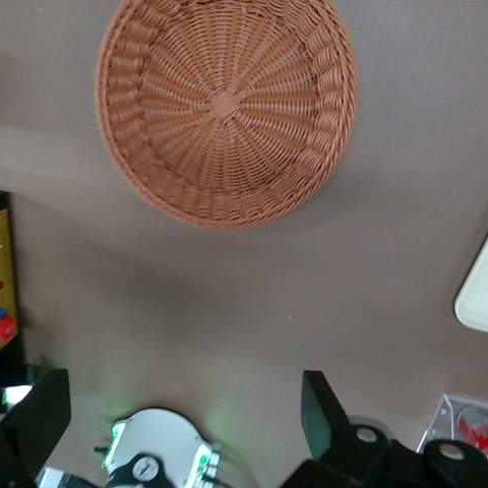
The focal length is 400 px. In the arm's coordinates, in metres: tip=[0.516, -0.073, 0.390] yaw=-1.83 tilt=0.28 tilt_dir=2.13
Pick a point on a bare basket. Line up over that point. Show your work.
Bare basket: pixel (226, 107)
Where the gripper would land: (262, 186)
Error right in the image ≈ -0.047 m
Error up in the image ≈ 0.095 m
Image right, in the arm's axes = (cos(yaw), sin(yaw)) = (cos(-1.83), sin(-1.83)) = (-0.256, -0.967)
Image up, in the arm's axes = (-sin(yaw), cos(yaw)) = (0.967, -0.256)
Move = error right · image right + error up · image up = -0.047 · (-0.256, -0.967) + 0.095 · (0.967, -0.256) = (0.104, 0.021) m
Goal = tip + move = (0.516, -0.073) + (0.104, 0.021) = (0.620, -0.052) m
Length of the move = √(0.104² + 0.021²) = 0.106 m
Lined up before the move (within 0.02 m)? 0.106 ≥ 0.02, so no
